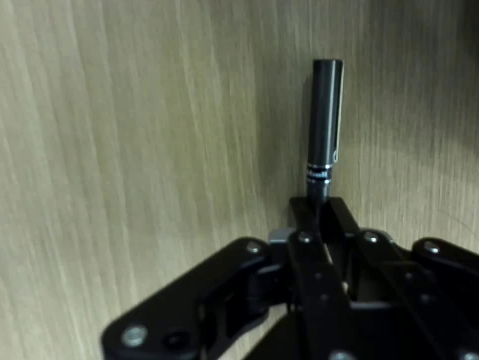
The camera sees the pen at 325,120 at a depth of 14.3 cm.
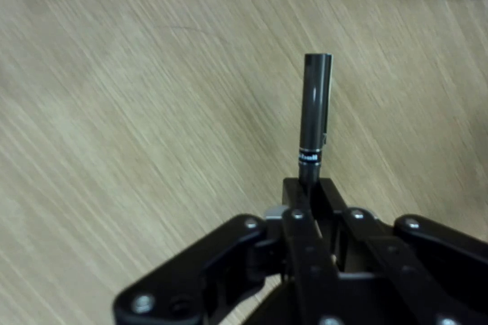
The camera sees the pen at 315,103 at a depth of 14.6 cm.
